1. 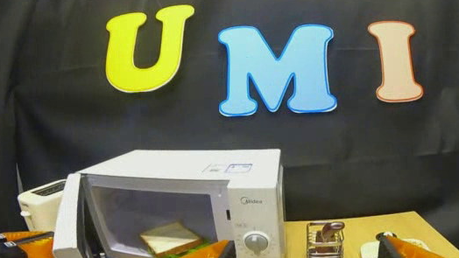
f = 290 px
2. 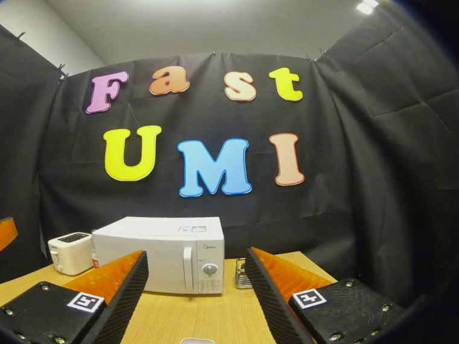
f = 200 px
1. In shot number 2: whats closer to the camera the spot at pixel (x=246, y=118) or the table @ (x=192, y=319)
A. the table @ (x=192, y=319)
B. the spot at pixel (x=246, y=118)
A
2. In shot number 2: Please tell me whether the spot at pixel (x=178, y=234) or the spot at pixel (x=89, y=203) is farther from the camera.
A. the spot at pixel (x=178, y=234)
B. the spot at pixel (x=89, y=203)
B
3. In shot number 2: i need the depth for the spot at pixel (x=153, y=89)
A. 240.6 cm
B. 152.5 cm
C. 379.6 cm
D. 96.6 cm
D
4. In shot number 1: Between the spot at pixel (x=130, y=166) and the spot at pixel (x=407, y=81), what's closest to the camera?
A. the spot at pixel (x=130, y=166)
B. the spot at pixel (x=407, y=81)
A
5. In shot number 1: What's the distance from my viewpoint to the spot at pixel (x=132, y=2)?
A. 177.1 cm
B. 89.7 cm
B
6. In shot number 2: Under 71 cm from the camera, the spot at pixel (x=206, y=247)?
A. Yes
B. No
A
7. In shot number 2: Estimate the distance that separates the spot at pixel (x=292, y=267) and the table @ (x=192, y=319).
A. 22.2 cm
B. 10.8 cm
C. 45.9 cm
C
